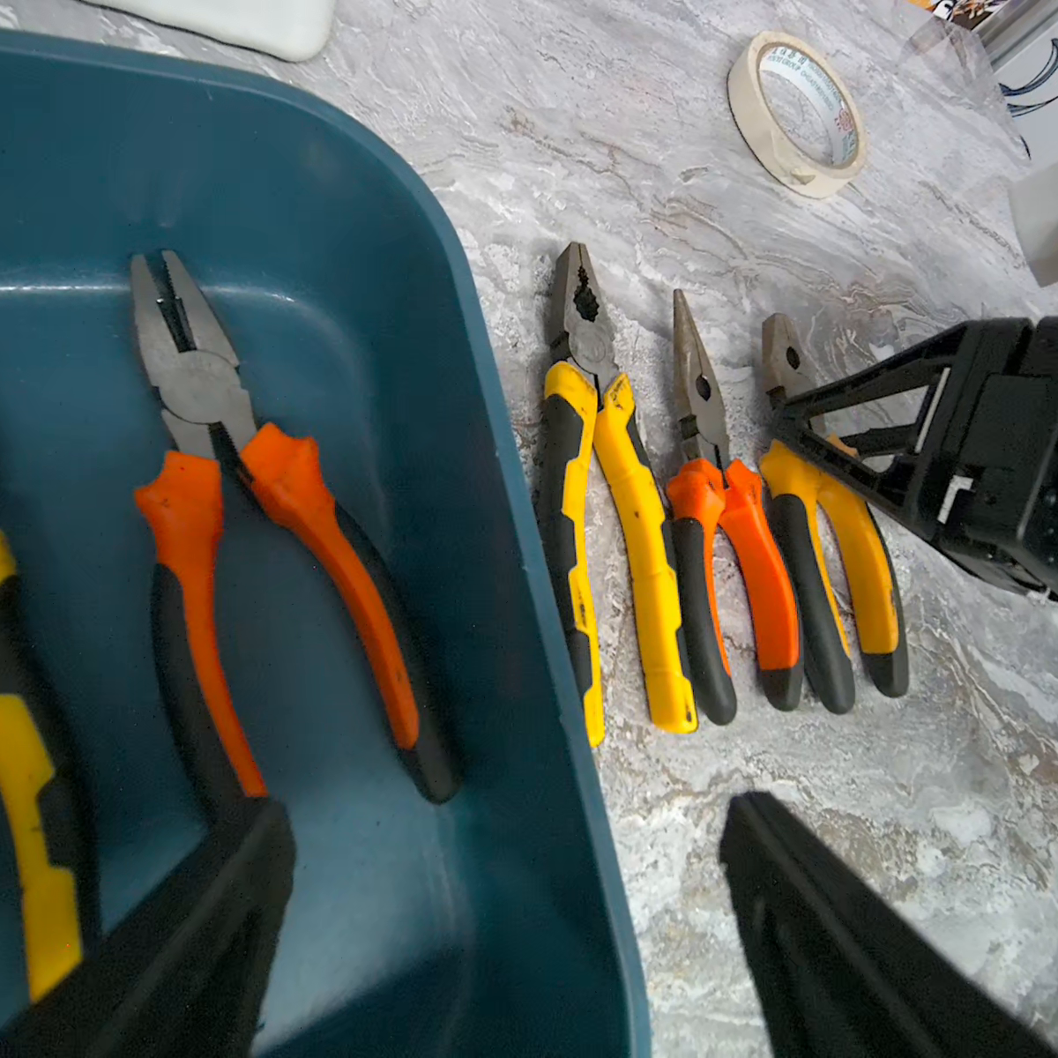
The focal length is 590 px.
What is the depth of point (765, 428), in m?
0.274
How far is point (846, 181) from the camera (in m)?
0.340
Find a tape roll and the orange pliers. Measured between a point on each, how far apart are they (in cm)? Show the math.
Tape roll: at (783, 130), depth ≈ 32.2 cm
Orange pliers: at (718, 487), depth ≈ 22.4 cm
Difference in the image plane ≈ 19.7 cm
Depth difference = 32.2 - 22.4 = 9.8 cm
Total distance = sqrt(difference in the image plane^2 + depth difference^2) = sqrt(19.7^2 + 9.8^2) = 22.0 cm
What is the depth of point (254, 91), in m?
0.136
